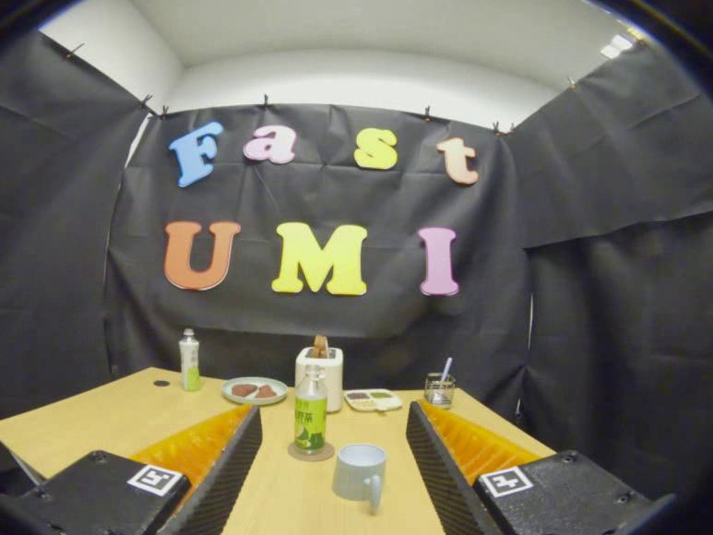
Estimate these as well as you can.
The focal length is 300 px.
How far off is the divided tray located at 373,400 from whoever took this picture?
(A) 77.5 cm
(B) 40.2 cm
A
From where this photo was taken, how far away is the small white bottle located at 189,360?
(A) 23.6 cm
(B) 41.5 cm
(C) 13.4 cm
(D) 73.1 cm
D
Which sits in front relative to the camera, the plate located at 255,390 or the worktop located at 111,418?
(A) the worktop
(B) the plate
A
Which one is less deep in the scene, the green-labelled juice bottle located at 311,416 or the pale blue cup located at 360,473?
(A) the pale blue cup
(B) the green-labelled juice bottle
A
